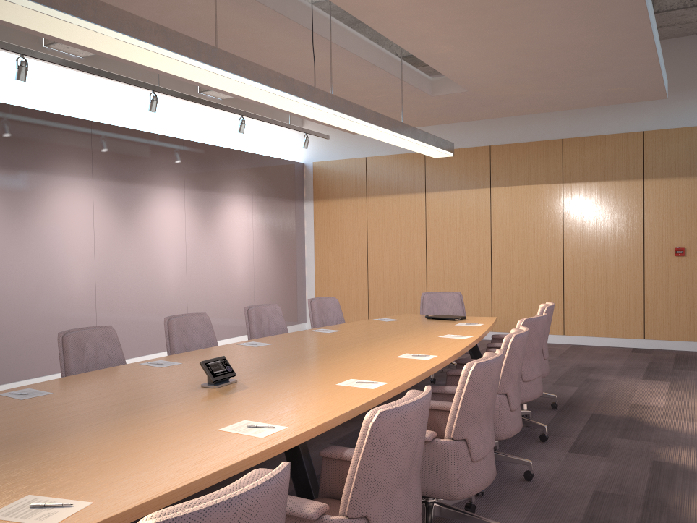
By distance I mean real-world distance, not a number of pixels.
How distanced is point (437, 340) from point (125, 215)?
4783 millimetres

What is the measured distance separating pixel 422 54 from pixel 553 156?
4.82 m

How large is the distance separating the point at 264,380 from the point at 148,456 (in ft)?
4.29

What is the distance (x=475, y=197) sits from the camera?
33.3ft

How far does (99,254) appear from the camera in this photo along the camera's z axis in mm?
7679

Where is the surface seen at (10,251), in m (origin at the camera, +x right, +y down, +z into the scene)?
(-3.54, -0.11, 6.68)

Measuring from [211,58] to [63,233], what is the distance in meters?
4.73

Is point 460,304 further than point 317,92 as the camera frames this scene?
Yes

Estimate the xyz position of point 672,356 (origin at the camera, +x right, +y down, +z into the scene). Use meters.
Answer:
(4.20, 1.24, 8.34)

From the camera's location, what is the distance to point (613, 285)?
30.2 ft

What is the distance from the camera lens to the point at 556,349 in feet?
29.7

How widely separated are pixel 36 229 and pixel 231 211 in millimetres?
3335

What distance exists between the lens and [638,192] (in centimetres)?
903

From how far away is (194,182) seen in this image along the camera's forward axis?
9.14 m

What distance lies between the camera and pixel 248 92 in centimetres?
375

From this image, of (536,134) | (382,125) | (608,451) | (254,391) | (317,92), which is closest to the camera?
(254,391)

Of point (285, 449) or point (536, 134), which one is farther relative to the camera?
point (536, 134)

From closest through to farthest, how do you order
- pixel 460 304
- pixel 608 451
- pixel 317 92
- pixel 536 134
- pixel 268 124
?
pixel 317 92 → pixel 608 451 → pixel 460 304 → pixel 536 134 → pixel 268 124

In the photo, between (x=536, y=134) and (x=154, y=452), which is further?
(x=536, y=134)

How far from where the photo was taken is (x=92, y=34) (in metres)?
2.70

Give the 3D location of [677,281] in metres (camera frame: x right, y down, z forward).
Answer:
(4.51, 0.28, 8.82)

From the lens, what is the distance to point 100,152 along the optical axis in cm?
770

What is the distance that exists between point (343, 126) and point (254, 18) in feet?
3.26
